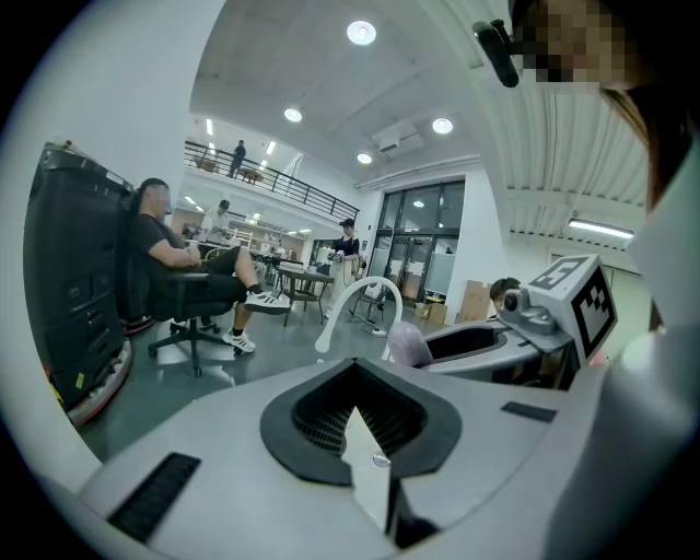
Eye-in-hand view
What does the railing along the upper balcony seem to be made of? The balcony railing seems to be made of metal.
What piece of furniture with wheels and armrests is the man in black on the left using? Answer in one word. Chair
Tell me the distance from the viewpoint to the spot at (409, 345). Use feet. 0.4 ft
How far away does the surface at (324, 232) sit from the point where this was shot (feet)? 20.5 ft
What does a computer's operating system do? An operating system manages the computer's hardware and lets other programs run on it.
For the surface at (245, 171) and the surface at (298, 323), whose distance to the camera is larger? The surface at (245, 171)
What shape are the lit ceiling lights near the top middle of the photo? Round
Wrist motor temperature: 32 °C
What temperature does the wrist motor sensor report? The wrist motor sensor reports 32 °C.
